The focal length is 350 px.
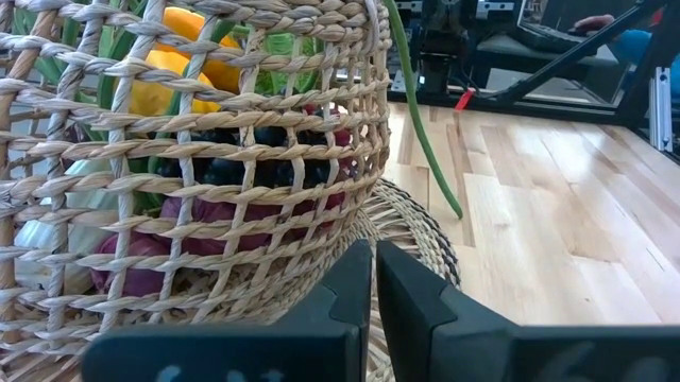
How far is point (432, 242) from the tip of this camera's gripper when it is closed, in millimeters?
177

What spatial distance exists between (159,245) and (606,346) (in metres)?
0.164

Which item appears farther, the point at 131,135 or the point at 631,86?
the point at 631,86

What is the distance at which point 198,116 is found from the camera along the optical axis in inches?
5.38

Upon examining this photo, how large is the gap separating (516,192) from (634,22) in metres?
0.473

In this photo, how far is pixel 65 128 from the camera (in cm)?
13.0

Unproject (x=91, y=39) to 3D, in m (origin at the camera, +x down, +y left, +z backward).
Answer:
(-0.057, 0.093, -0.125)

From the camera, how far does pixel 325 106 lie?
0.176 metres

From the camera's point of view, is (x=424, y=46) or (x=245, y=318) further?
(x=424, y=46)

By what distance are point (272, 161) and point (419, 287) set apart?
113 mm

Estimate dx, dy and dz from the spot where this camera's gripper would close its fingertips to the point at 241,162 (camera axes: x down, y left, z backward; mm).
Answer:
(-34, 58, -52)

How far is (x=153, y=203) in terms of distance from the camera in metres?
0.159

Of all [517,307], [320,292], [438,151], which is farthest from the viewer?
[438,151]

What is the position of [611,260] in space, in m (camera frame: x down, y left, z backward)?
(0.052, -0.213, -0.270)

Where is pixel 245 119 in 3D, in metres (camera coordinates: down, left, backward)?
(-0.032, 0.041, -0.145)

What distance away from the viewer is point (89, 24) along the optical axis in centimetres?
12.4

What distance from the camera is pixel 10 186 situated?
0.126 meters

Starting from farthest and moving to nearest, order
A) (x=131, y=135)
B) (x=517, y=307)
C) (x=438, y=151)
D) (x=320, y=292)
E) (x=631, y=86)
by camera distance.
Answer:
(x=631, y=86)
(x=438, y=151)
(x=517, y=307)
(x=131, y=135)
(x=320, y=292)

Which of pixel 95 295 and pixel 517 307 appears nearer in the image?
pixel 95 295

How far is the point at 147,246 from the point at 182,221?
23mm

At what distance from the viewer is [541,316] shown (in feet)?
0.743

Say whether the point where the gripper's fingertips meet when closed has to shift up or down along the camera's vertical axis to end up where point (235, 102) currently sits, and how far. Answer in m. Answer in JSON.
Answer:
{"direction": "up", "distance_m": 0.057}

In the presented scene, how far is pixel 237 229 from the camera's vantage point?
161 mm

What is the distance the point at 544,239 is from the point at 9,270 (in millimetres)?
341

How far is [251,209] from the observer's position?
0.168 meters

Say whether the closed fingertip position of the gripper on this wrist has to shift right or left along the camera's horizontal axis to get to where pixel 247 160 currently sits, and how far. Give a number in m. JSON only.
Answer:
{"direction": "left", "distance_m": 0.053}

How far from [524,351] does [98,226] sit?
0.160 meters
